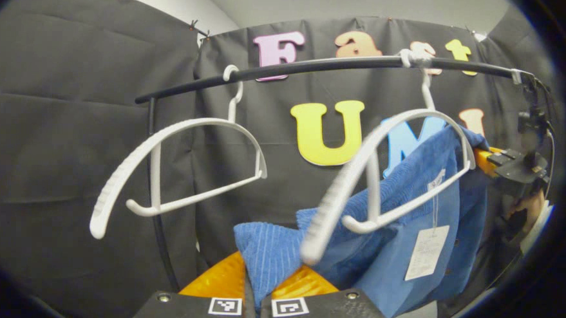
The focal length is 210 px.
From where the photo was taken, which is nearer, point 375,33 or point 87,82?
point 87,82

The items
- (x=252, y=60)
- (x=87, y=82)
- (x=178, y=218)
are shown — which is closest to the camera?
(x=87, y=82)

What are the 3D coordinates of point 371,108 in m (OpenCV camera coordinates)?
(0.412, -0.252, 0.859)

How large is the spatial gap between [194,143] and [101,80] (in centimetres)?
60.3

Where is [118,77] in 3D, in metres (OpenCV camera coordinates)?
(-0.710, -0.394, 0.617)

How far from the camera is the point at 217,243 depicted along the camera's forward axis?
89.8 cm

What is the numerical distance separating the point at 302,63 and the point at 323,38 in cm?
96.4

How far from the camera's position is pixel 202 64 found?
107.3cm

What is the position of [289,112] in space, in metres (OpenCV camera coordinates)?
(0.033, -0.249, 0.950)

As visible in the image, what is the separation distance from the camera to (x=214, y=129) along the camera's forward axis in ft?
3.24

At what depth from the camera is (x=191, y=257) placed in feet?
2.81

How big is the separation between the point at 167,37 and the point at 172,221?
116.1cm

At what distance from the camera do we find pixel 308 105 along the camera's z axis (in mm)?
930

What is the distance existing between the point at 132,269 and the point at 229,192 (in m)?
0.64

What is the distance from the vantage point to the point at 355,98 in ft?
2.88

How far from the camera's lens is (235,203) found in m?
0.91

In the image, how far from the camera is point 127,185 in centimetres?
67.5

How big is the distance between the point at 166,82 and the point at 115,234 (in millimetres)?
875

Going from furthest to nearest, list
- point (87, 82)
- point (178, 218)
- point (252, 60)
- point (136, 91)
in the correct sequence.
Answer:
point (252, 60) → point (178, 218) → point (136, 91) → point (87, 82)

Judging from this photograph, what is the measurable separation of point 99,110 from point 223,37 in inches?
37.88

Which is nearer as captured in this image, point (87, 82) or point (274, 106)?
point (87, 82)

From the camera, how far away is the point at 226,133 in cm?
97.1
